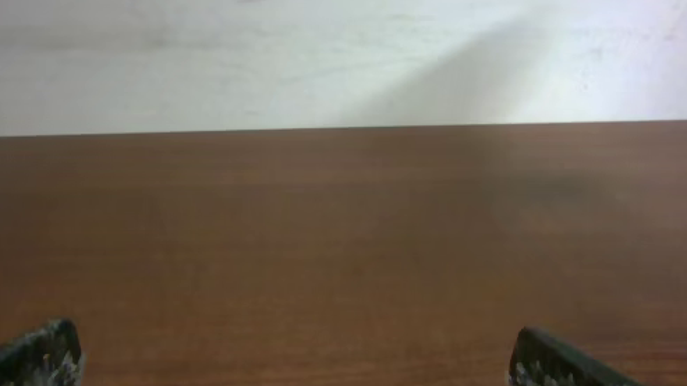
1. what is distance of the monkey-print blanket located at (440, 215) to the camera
I can't find the monkey-print blanket in this picture.
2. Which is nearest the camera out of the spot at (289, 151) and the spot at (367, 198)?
The spot at (367, 198)
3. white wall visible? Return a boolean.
True
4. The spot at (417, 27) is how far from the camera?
0.574 meters
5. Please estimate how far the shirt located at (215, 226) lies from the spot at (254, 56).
I can't find the shirt in this picture.
